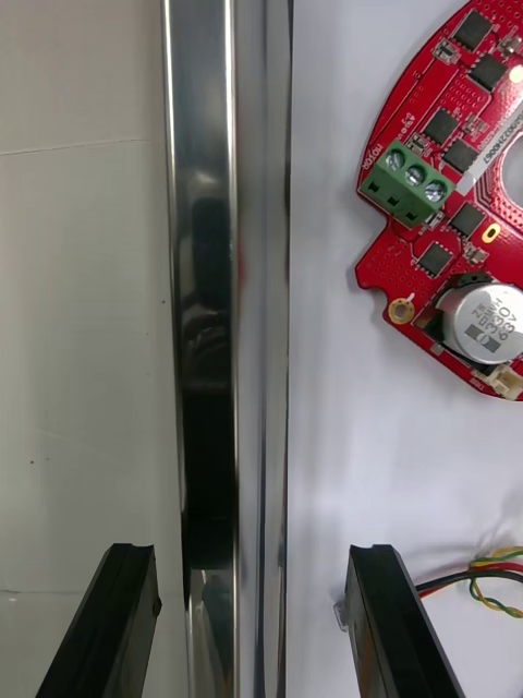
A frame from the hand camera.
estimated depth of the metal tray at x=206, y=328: 7 cm.
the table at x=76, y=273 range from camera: 10 cm.
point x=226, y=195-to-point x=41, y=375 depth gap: 4 cm.
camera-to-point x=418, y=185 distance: 8 cm.
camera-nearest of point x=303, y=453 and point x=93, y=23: Point x=93, y=23.
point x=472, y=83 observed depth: 9 cm.
